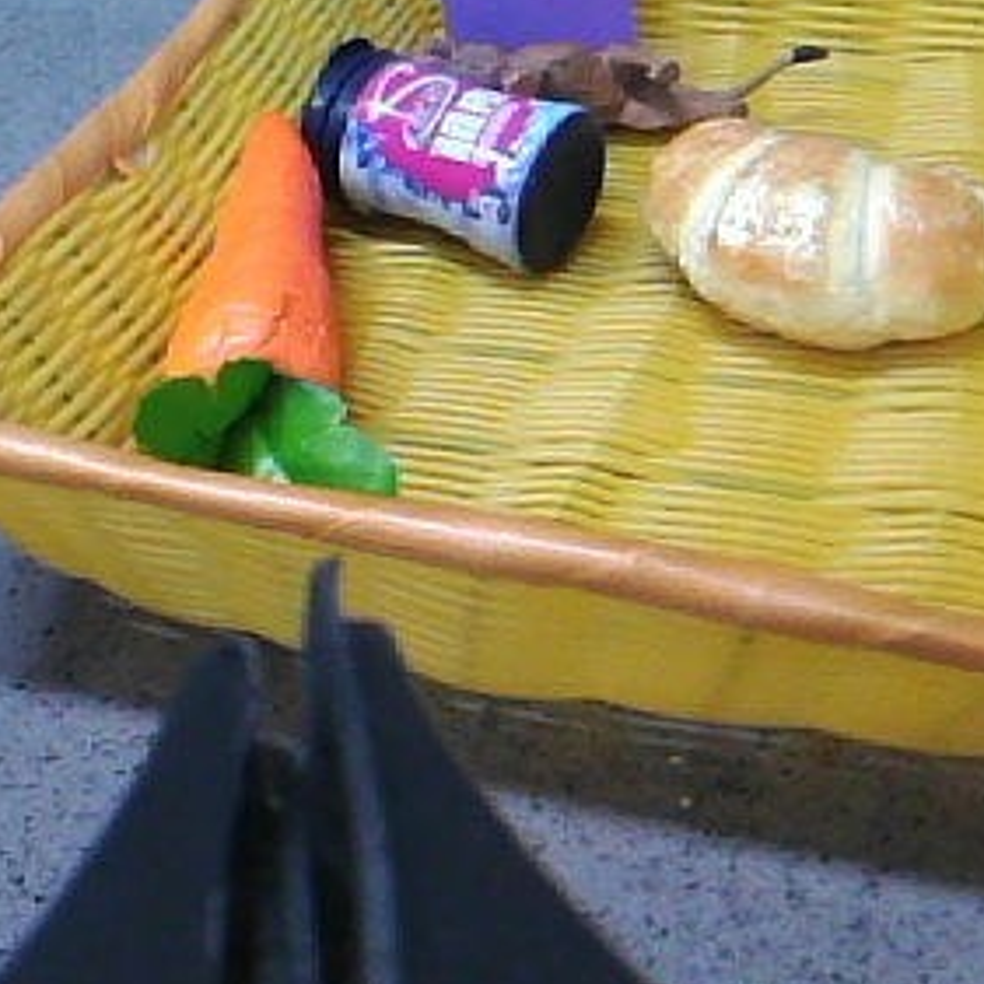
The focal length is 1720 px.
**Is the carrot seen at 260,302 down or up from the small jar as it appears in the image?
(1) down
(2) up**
(1)

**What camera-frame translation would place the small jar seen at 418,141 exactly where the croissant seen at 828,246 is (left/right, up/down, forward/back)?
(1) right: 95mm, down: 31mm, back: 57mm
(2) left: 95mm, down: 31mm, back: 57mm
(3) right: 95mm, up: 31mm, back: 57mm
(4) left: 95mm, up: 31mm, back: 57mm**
(1)

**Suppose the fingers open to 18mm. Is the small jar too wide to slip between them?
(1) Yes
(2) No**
(1)

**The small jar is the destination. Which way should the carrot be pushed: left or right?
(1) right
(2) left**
(1)

